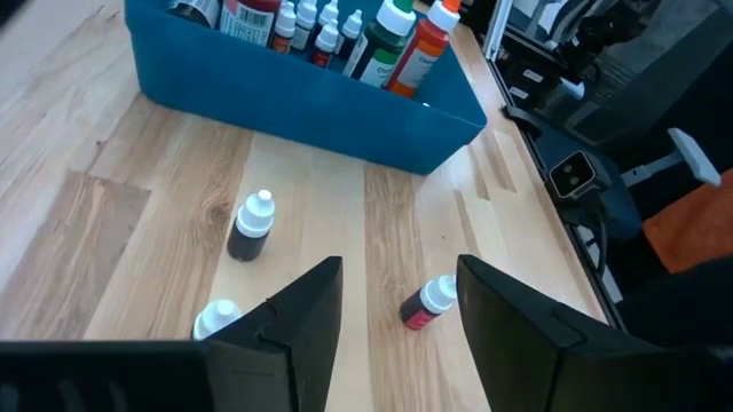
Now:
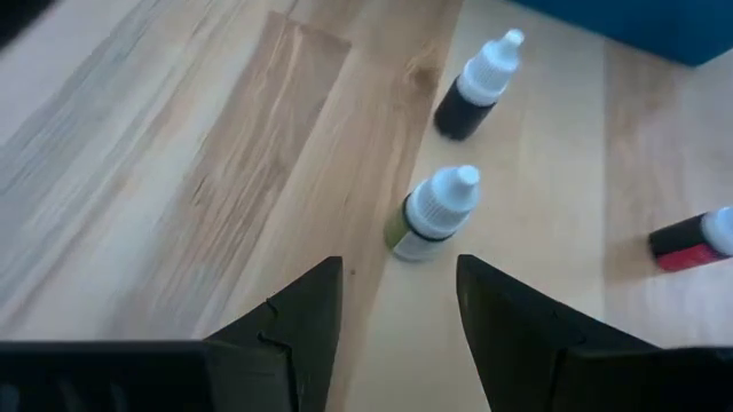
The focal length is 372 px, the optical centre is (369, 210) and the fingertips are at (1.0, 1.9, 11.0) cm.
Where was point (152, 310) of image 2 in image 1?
out of view
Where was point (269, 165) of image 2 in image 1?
[68, 316]
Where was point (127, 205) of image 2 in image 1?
out of view
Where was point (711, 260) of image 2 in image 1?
[431, 318]
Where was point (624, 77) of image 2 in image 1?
[378, 187]
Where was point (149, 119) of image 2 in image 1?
out of view
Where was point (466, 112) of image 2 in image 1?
[249, 242]
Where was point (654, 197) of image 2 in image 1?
[402, 277]
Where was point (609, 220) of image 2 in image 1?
[371, 300]
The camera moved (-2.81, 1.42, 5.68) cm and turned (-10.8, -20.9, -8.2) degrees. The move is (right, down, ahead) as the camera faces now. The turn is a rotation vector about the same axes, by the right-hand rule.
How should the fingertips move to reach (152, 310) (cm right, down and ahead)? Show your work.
Match in image 1: out of view, so can't triangulate
Depth ≈ 11.1 cm
Right of the camera = (x − centre x) × depth ÷ focal length = (152 − 369) × 11.1 ÷ 372 = -6.5 cm
Down from the camera = (y − centre y) × depth ÷ focal length = (310 − 210) × 11.1 ÷ 372 = 3.0 cm
Offset = (right, down, depth) − fingertips = (-6.5, 3.0, 11.1) − (1.0, 1.9, 11.0) = (-7.5, 1.1, 0.1) cm
Between the fingers? no
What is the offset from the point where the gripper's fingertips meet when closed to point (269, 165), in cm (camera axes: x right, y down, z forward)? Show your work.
Match in image 1: (68, 316)
Lens distortion: small
Without the rotation = (68, 316) rotated by (10.8, 20.9, 8.2) degrees = (247, 204)
Shift in y = 204 − 165 = 39 px
Pixels from centre = 204 − 210 = -6 px
Depth = (focal length × move down − pixels from centre × move ahead) ÷ shift = (372 × 1.42 − (-6) × 5.68) ÷ 39 = (528.24 − (-34.08)) ÷ 39 = 562.32 ÷ 39 = 14.4 cm
Right of the camera = (x − centre x) × depth ÷ focal length = (269 − 369) × 14.4 ÷ 372 = -3.9 cm
Down from the camera = (y − centre y) × depth ÷ focal length = (165 − 210) × 14.4 ÷ 372 = -1.7 cm
Offset = (right, down, depth) − fingertips = (-3.9, -1.7, 14.4) − (1.0, 1.9, 11.0) = (-4.9, -3.6, 3.4) cm
Between the fingers? no
